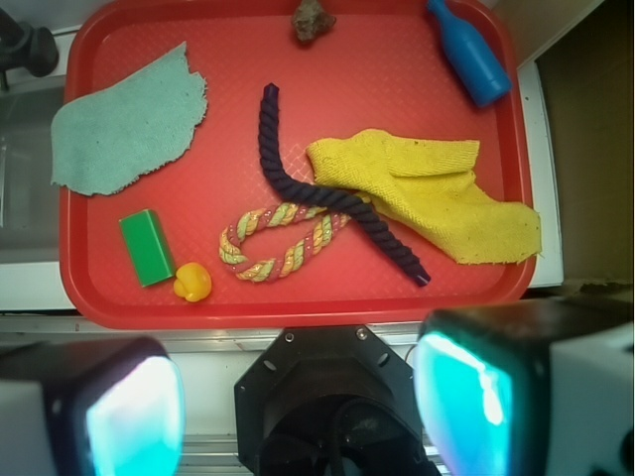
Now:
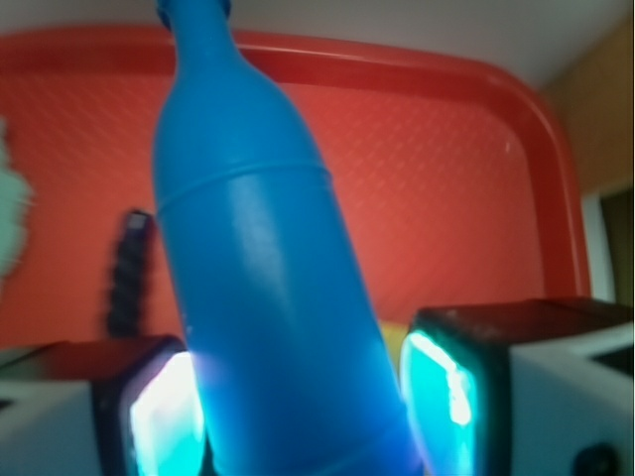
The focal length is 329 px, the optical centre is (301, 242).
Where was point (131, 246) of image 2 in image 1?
[261, 109]
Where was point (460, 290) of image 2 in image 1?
[452, 122]
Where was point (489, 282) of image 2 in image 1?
[470, 117]
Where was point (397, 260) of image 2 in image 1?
[411, 107]
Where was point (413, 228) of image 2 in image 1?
[420, 88]
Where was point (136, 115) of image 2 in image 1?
[250, 37]
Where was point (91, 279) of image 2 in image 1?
[241, 129]
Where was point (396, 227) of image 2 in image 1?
[409, 88]
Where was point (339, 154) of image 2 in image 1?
[372, 47]
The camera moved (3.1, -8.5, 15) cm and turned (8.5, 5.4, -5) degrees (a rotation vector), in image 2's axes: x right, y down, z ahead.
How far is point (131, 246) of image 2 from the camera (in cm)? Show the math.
In image 1: (261, 109)
Lens distortion: small
Corrected for the turn = (261, 109) rotated by (-8.5, -5.4, 5) degrees = (241, 157)
Disparity in x = 241 − 131 = 110 px
Pixels from centre = 241 − 301 = -60 px
Depth = (focal length × move right − pixels from centre × move ahead) / disparity = (329 × 3.1 − (-60) × 15) / 110 = (1019.9 − (-900)) / 110 = 1919.9 / 110 = 17.5 cm
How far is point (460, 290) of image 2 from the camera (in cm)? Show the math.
In image 1: (452, 122)
Lens distortion: small
Corrected for the turn = (452, 122) rotated by (-8.5, -5.4, 5) degrees = (418, 189)
Disparity in y = 189 − 290 = -101 px
Pixels from centre = 189 − 242 = -53 px
Depth = (focal length × move down − pixels from centre × move ahead) / disparity = (329 × (-8.5) − (-53) × 15) / (-101) = (-2796.5 − (-795)) / (-101) = -2001.5 / (-101) = 19.8 cm
